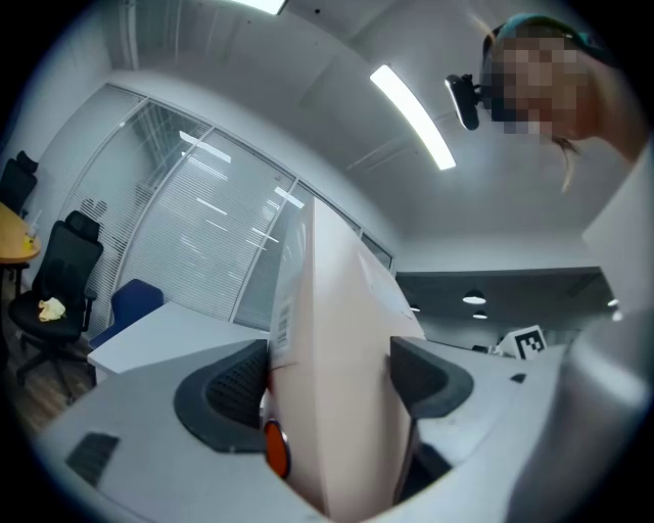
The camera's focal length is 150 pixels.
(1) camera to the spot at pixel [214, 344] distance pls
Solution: About 68 centimeters.
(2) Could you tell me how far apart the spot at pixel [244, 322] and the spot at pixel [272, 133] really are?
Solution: About 203 centimeters.
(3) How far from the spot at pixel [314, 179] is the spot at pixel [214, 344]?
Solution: About 184 centimeters.
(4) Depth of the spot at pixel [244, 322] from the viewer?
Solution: About 124 centimeters.
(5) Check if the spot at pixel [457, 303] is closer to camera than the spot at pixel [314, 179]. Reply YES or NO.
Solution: NO.
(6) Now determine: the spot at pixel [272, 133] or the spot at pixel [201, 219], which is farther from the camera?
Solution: The spot at pixel [272, 133].
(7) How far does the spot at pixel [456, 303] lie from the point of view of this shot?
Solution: About 339 centimeters.
